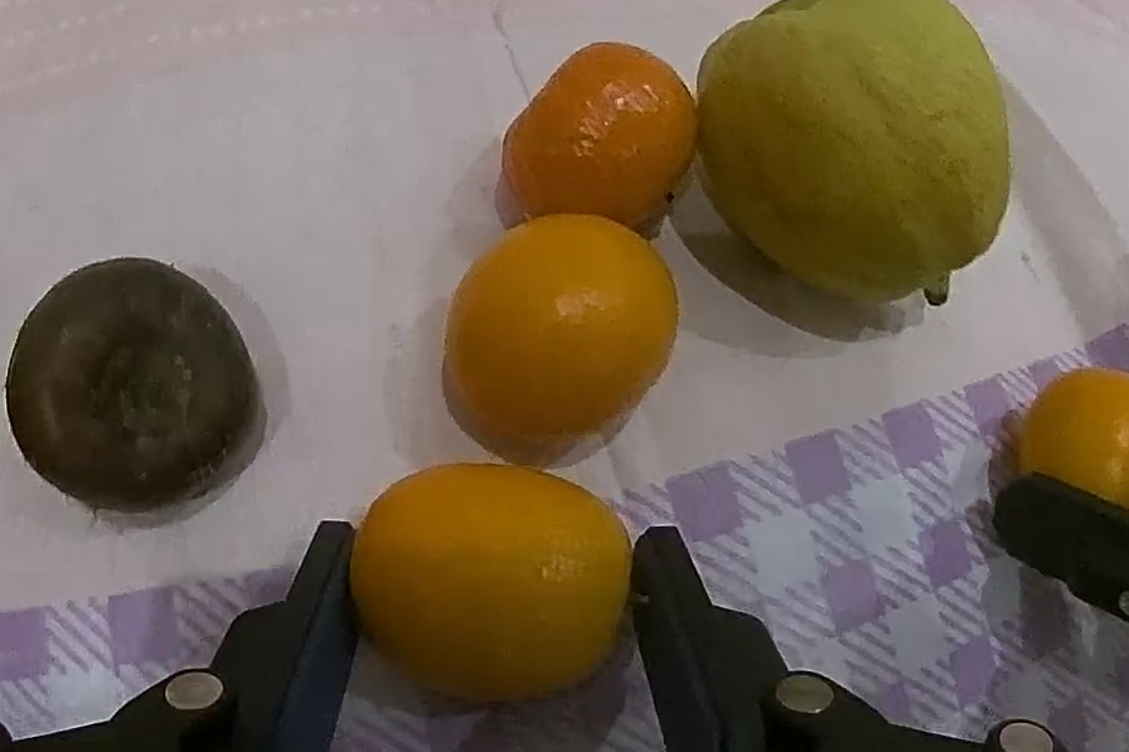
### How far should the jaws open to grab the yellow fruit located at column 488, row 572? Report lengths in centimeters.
4 cm.

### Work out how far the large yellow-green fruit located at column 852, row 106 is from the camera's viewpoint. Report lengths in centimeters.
11 cm.

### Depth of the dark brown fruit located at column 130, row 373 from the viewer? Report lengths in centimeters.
11 cm.

